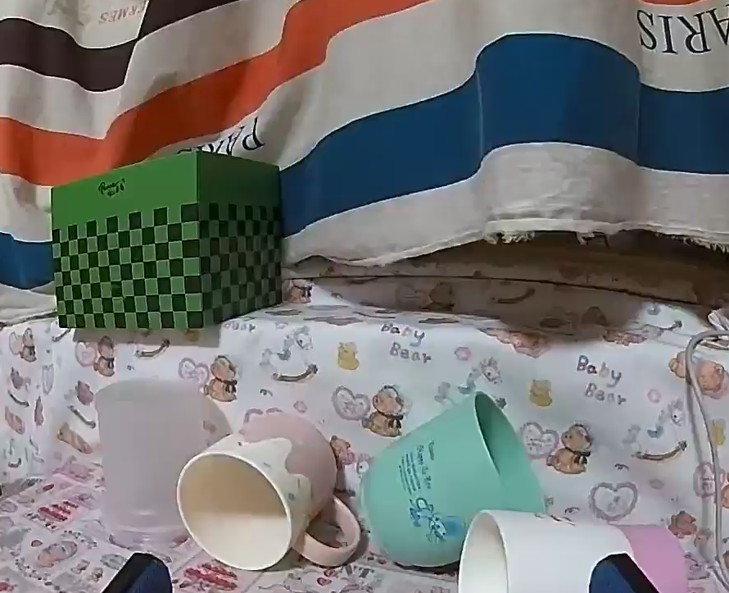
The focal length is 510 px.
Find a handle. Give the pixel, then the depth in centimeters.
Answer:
[349,526], 32.4 centimeters

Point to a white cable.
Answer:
(710,449)

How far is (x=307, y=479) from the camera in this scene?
0.300m

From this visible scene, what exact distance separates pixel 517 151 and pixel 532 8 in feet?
0.294

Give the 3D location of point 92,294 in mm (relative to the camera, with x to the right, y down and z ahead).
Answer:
(-233, -12, 393)

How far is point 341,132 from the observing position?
0.374 metres

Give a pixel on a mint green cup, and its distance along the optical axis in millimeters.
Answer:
(448, 482), 251 millimeters

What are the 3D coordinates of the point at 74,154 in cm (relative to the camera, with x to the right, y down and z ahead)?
(-32.6, -17.9, 49.4)

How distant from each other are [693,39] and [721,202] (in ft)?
0.433

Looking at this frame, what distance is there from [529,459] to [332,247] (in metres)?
0.223

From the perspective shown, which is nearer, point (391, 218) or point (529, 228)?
point (529, 228)

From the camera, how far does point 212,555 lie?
0.289m

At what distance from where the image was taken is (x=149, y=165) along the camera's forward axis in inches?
14.11

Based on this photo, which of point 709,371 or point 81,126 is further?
point 81,126

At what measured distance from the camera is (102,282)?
0.387 meters

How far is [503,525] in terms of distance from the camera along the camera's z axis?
200 mm

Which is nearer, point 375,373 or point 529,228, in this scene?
point 529,228

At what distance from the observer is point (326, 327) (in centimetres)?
35.6

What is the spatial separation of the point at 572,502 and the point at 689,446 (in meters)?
0.093

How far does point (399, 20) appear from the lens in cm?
33.5
